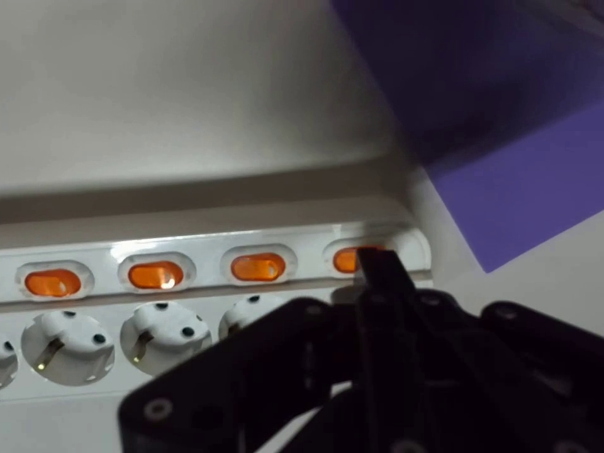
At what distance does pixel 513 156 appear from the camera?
213mm

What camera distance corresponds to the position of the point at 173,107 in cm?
19.5

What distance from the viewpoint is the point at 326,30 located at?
187 mm

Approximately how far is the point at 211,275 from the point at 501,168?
14.0cm

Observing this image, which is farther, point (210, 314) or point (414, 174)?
point (414, 174)

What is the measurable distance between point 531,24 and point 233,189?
143 mm

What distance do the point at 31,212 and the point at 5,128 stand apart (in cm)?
3.8

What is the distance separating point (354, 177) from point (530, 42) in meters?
0.091

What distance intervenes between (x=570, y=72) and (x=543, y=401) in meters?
0.169

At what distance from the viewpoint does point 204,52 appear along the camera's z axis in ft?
0.615

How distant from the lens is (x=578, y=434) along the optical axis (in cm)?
7.3

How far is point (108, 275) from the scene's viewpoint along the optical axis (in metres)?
0.187

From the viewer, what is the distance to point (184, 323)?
0.691ft

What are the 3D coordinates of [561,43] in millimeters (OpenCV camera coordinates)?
(108, -76, 194)

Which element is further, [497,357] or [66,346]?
[66,346]

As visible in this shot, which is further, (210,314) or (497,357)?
(210,314)

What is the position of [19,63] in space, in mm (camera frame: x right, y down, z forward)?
(-114, -66, 185)

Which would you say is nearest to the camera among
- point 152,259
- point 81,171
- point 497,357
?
point 497,357

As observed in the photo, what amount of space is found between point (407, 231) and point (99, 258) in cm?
12.4

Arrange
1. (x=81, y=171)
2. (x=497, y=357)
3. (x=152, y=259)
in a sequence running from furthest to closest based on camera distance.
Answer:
(x=81, y=171) > (x=152, y=259) > (x=497, y=357)

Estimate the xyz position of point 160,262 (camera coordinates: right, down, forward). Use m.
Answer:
(-0.057, 0.014, 0.184)

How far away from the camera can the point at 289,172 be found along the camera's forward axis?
8.25 inches

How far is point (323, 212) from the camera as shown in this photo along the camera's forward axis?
192mm
